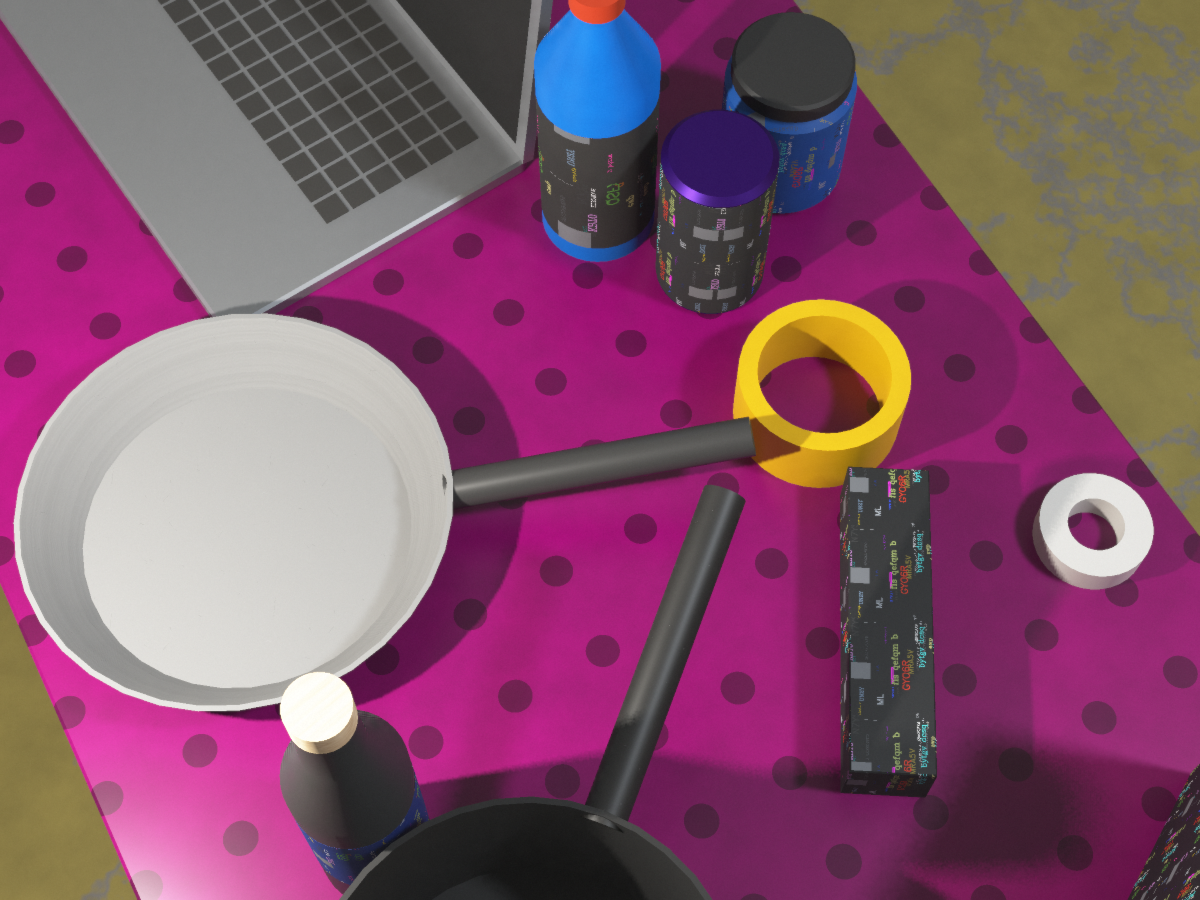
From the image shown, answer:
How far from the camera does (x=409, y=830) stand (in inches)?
34.54

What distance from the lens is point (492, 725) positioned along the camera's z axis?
996 mm

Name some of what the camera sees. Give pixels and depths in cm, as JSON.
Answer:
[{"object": "bottle", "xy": [345, 777], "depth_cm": 80.0}]

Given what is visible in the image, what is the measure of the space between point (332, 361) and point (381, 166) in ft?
0.49

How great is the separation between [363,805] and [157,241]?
45.7 centimetres

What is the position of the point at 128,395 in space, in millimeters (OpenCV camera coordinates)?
(-272, -31, 1059)

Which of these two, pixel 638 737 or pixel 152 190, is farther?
pixel 152 190

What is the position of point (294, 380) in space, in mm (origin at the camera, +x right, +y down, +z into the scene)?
(-180, -41, 1080)

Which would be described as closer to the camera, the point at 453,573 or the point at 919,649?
the point at 919,649

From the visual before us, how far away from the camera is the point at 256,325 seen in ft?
3.48

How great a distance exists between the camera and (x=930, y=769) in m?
0.94

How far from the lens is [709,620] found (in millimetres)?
1023

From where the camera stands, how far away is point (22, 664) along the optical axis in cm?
186.4

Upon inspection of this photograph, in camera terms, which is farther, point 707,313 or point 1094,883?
point 707,313

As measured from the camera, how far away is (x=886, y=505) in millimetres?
1010

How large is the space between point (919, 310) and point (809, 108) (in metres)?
0.15

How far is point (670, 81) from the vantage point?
1.19 m

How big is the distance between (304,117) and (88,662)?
0.39 m
